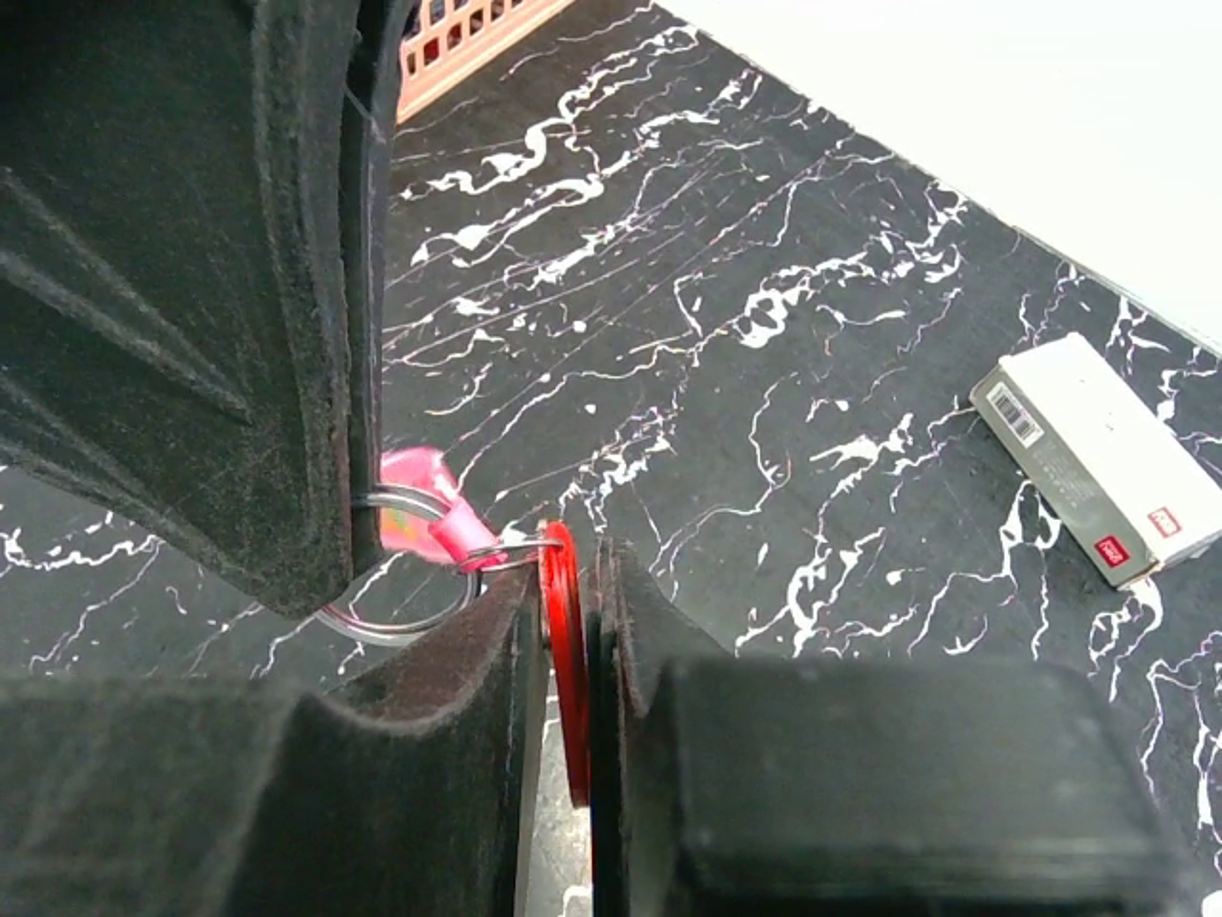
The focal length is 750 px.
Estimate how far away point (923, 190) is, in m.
0.465
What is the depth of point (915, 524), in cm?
34.5
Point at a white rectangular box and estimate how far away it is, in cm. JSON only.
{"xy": [1114, 472], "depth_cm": 33.1}
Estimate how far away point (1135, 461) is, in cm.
33.5
